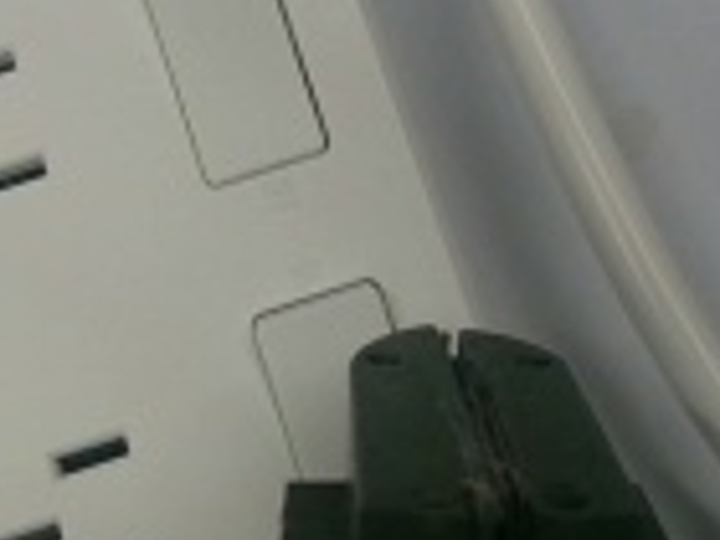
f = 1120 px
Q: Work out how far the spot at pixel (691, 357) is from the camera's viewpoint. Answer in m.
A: 0.117 m
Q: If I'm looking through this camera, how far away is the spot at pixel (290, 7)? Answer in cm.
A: 12.2 cm
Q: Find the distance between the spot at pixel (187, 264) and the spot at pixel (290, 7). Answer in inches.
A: 1.2 in
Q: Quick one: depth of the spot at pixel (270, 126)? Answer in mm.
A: 119 mm
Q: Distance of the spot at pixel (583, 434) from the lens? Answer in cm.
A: 8.1 cm
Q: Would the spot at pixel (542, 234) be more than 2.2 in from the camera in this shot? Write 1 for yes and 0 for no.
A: 1
